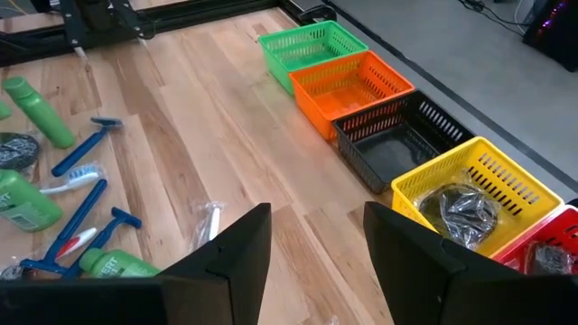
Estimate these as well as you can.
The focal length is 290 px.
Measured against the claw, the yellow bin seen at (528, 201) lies right.
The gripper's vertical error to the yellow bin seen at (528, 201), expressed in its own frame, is 104 mm down.
